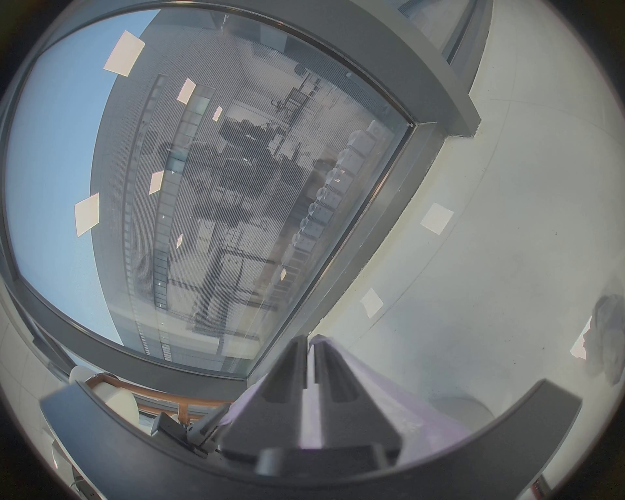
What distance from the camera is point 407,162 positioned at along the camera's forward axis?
0.372m

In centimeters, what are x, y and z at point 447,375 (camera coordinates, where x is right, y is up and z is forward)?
(22.5, -20.7, 19.3)

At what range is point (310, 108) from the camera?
1.096ft

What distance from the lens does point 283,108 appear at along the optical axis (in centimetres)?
32.3

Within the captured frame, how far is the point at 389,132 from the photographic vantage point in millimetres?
395

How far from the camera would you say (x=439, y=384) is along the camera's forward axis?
0.196m

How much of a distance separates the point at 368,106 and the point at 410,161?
185 mm

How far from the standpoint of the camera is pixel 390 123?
381mm

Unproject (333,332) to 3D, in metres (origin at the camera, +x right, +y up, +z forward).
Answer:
(0.065, -0.247, 0.482)

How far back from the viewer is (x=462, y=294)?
9.08 inches

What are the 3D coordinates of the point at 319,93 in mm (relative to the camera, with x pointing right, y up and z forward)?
(17, 374, 316)

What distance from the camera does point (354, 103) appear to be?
1.124 ft

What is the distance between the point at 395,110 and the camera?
0.362 m
